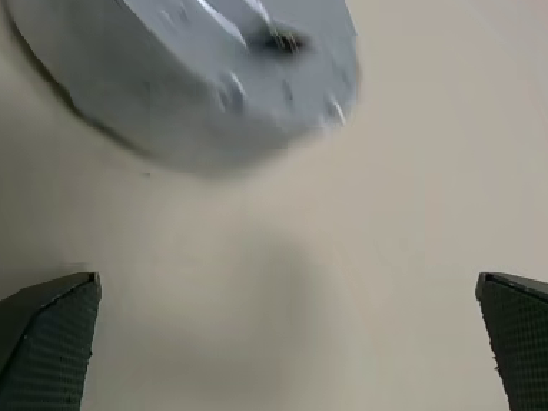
As far as I can tell, the surface at <89, 327> is 9.1 centimetres from the camera.
The distance from the camera to the surface at <522, 375> is 8.8 centimetres.
The distance between the lens and the surface at <527, 363> is 8.6 centimetres.
